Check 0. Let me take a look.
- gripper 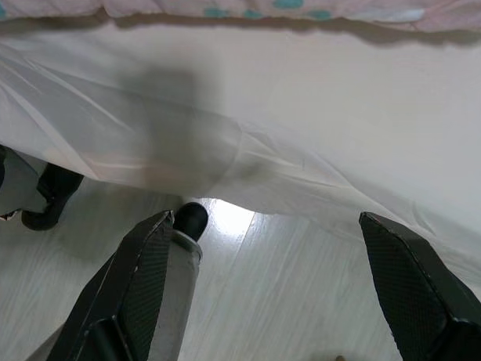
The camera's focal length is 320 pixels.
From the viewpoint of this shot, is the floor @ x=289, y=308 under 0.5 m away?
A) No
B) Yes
A
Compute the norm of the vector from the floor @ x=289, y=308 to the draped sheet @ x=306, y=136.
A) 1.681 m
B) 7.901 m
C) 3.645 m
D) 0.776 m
D
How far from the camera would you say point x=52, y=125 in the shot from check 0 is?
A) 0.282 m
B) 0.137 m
A
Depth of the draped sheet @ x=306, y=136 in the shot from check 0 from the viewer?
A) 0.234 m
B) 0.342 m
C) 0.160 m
A
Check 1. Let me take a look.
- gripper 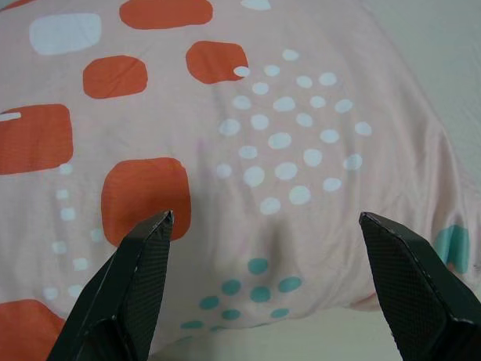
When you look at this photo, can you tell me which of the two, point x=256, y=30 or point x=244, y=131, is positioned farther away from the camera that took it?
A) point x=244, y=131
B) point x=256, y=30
B
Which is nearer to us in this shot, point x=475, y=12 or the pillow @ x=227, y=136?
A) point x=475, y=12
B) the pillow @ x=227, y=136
B
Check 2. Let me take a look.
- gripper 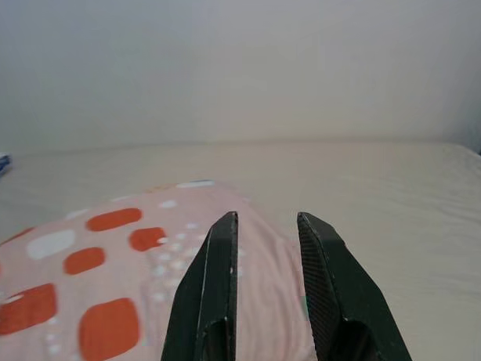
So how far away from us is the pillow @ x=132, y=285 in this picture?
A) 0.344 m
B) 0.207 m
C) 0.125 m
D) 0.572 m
A
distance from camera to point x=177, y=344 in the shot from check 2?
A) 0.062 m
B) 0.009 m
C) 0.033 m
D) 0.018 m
A
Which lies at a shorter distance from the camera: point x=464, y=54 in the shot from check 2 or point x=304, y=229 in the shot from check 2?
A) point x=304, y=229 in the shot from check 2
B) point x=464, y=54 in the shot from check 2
A
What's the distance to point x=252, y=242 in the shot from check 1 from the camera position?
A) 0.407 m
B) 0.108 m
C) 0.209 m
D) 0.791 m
C
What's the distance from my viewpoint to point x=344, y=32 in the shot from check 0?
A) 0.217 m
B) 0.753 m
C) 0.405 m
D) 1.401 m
A
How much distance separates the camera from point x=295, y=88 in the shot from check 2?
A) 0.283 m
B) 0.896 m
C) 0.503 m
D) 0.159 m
B
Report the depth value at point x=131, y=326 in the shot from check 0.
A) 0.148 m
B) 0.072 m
B
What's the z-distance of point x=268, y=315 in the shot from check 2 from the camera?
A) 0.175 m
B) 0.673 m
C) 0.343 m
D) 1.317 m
C
